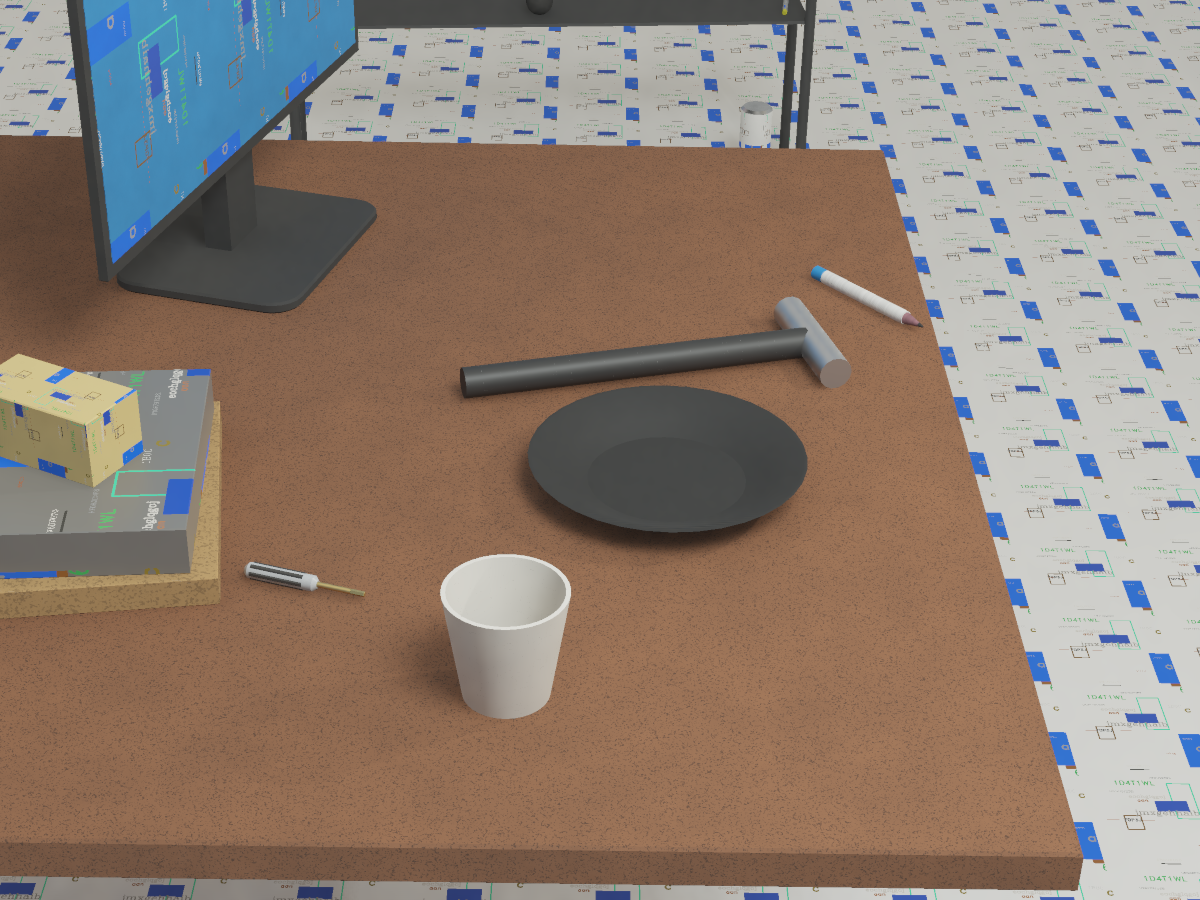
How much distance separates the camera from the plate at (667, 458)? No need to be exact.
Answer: The camera is 5 feet from the plate at (667, 458).
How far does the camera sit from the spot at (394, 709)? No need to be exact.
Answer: 4 feet or so.
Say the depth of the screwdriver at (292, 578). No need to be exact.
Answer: It's about 5 feet away.
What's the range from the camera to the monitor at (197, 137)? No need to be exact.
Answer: 6 feet from the camera.
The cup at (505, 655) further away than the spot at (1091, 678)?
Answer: no
